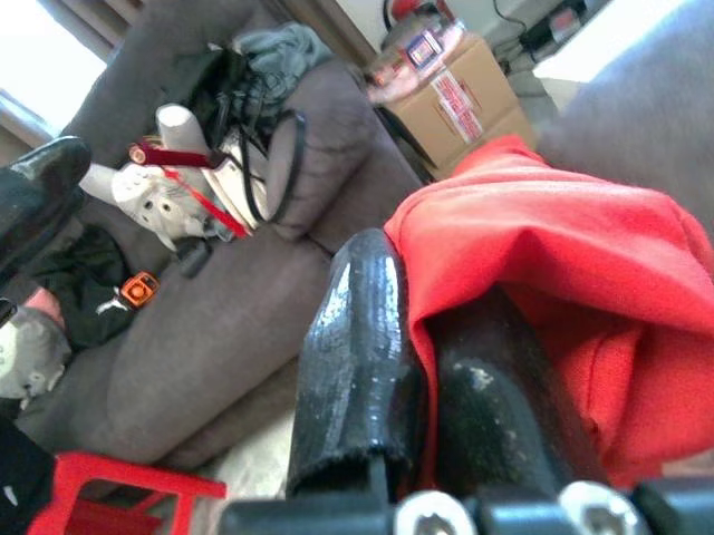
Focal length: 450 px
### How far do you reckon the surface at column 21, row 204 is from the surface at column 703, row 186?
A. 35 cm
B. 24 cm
A. 35 cm

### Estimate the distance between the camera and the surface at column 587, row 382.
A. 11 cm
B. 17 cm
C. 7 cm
C. 7 cm

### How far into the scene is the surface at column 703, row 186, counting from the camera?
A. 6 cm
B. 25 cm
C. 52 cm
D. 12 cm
B. 25 cm

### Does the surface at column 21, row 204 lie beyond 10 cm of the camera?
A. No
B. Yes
B. Yes

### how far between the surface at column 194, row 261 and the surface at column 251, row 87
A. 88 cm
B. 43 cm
B. 43 cm

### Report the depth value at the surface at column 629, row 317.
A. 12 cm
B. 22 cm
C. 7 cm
C. 7 cm

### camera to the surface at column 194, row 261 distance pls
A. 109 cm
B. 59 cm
A. 109 cm

